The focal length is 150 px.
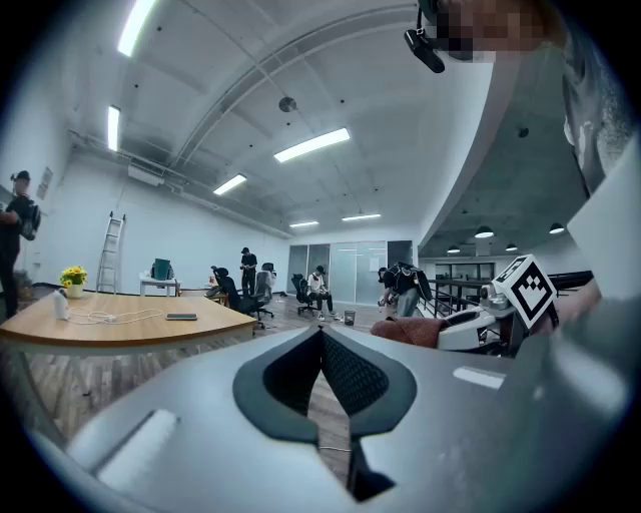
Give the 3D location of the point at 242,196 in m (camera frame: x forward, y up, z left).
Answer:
(4.670, 1.931, 2.592)

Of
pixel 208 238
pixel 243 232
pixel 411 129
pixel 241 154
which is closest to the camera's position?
pixel 411 129

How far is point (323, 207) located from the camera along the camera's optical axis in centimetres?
571.7

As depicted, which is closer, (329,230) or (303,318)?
(303,318)

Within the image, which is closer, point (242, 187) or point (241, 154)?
point (241, 154)

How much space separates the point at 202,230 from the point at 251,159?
8.171 ft

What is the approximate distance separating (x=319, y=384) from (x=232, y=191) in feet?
17.440

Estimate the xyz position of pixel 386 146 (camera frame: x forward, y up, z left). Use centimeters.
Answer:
(270.3, 229.9, -144.5)

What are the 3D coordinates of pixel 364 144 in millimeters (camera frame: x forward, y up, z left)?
(2740, 2311, -958)

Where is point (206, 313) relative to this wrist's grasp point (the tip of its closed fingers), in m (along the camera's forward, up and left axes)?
(0.656, -0.313, 0.693)

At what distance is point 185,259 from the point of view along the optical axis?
3.314 meters

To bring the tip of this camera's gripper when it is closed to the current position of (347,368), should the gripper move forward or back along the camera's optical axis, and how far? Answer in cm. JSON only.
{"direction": "back", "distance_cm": 3.2}

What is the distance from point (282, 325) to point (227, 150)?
156.70 inches

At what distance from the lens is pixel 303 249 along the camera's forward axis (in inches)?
257.02

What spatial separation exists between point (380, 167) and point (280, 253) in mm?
5220

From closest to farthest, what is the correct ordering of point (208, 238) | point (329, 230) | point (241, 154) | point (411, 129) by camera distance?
1. point (411, 129)
2. point (241, 154)
3. point (208, 238)
4. point (329, 230)

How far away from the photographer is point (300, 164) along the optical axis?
3.498 meters

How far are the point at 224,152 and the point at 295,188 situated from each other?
2.332 meters

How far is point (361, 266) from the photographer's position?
17.670 feet

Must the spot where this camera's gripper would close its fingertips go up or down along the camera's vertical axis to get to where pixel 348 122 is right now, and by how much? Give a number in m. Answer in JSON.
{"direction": "up", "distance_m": 2.454}

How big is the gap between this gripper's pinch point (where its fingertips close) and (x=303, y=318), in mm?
3542

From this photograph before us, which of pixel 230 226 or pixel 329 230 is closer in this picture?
pixel 230 226

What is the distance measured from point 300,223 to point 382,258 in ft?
10.551

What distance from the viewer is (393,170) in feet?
11.219

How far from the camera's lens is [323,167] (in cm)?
359.6

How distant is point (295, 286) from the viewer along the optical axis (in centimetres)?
390.9

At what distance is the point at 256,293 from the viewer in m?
2.881
